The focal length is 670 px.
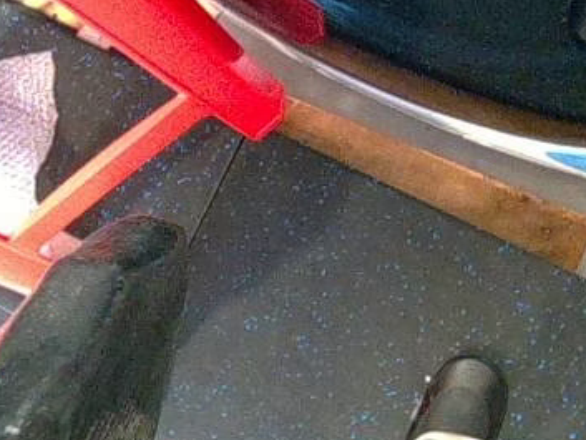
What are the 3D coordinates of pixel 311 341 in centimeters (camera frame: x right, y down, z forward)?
(1.8, 11.4, 63.8)

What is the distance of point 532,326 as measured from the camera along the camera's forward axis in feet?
1.971

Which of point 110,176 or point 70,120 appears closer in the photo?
point 110,176

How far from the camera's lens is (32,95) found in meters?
0.713

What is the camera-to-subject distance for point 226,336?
65.5cm

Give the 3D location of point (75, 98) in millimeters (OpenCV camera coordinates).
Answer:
(-227, -128, 705)

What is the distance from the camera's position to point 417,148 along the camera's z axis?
697mm

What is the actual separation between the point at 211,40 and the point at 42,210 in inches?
8.39

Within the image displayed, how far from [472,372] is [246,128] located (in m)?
0.293

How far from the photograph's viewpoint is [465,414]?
0.580m

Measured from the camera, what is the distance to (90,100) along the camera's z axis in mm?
703

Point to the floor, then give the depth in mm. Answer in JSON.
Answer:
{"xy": [429, 276], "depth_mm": 622}

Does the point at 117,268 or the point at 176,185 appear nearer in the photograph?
the point at 117,268

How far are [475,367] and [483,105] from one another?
23.1 cm

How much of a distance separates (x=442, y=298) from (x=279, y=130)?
0.246 metres

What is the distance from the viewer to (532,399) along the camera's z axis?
59.6cm

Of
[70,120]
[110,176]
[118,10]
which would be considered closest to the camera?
[118,10]

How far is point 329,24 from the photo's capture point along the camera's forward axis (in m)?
0.592
